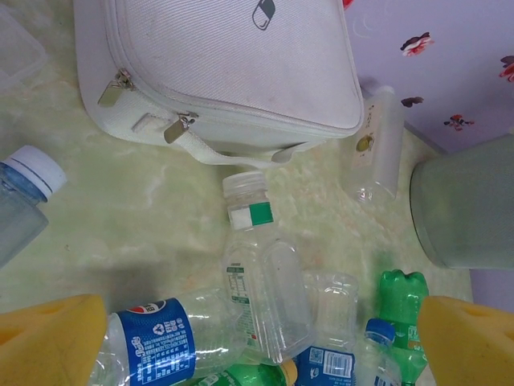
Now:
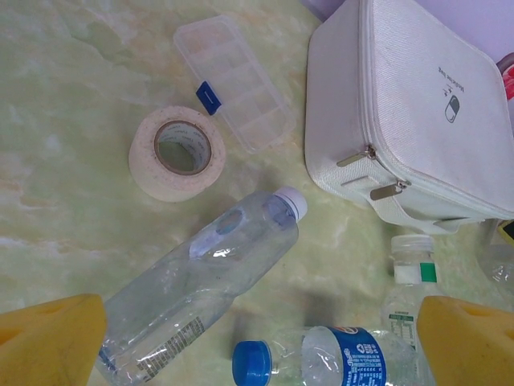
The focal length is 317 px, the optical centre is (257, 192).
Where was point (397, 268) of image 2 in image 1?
[233, 213]
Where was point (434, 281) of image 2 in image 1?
[271, 221]
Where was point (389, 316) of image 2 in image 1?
[227, 269]
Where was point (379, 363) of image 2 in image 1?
[184, 340]
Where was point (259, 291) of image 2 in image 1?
[28, 289]
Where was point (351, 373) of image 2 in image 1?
[142, 365]
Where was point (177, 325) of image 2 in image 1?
out of view
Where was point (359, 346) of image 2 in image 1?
[157, 327]
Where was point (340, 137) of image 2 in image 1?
[98, 66]
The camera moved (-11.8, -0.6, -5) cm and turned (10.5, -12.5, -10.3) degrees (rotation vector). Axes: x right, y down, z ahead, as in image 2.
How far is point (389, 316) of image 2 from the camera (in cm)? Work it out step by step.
Match in image 1: (227, 269)
Lens distortion: small
Without the rotation = (227, 269) rotated by (-10.5, 12.5, 10.3) degrees = (277, 333)
Parallax in x = 277 − 389 = -112 px
Pixels from centre = 277 − 257 = 20 px
Depth = (focal length × move right − pixels from centre × move ahead) / parallax = (317 × (-11.8) − 20 × (-5)) / (-112) = (-3740.6 − (-100)) / (-112) = -3640.6 / (-112) = 32.5 cm
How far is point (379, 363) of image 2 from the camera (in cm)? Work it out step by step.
Match in image 1: (184, 340)
Lens distortion: small
Without the rotation = (184, 340) rotated by (-10.5, 12.5, 10.3) degrees = (218, 400)
Parallax in x = 218 − 379 = -161 px
Pixels from centre = 218 − 257 = -39 px
Depth = (focal length × move right − pixels from centre × move ahead) / parallax = (317 × (-11.8) − (-39) × (-5)) / (-161) = (-3740.6 − 195) / (-161) = -3935.6 / (-161) = 24.4 cm
